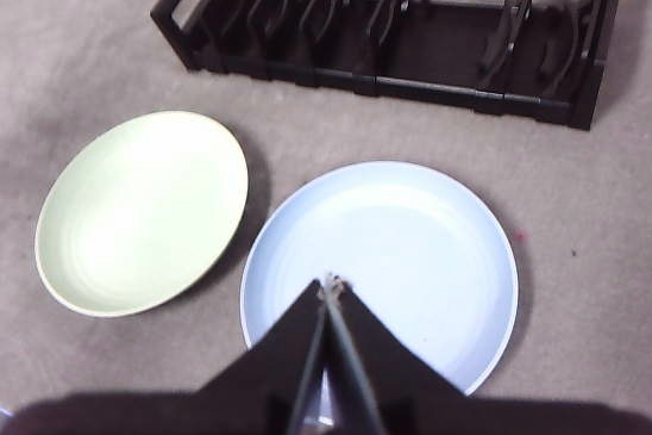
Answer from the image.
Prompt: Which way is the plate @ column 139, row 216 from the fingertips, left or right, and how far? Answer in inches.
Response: 7.0 in to the left, approximately.

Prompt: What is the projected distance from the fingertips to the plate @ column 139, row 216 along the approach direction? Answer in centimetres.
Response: Approximately 33.9 cm.

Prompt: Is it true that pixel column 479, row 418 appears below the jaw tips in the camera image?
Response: Yes.

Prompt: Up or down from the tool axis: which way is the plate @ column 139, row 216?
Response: Move down.

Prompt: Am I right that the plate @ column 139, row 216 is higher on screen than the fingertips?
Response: Yes.

